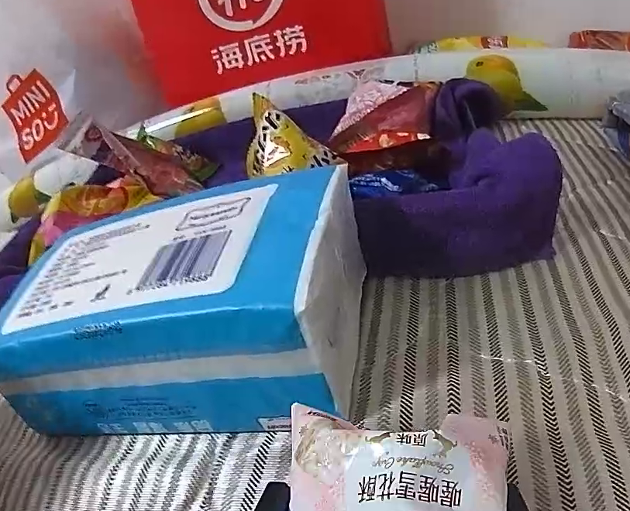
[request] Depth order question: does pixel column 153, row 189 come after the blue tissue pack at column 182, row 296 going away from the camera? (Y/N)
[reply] Y
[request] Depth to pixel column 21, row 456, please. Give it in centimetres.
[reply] 18.2 centimetres from the camera.
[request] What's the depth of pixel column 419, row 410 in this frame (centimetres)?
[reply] Maybe 14.8 centimetres.
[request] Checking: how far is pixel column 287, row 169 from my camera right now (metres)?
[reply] Somewhere near 0.264 metres.
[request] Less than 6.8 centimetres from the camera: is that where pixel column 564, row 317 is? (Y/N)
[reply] N
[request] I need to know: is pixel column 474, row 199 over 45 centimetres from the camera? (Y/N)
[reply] N
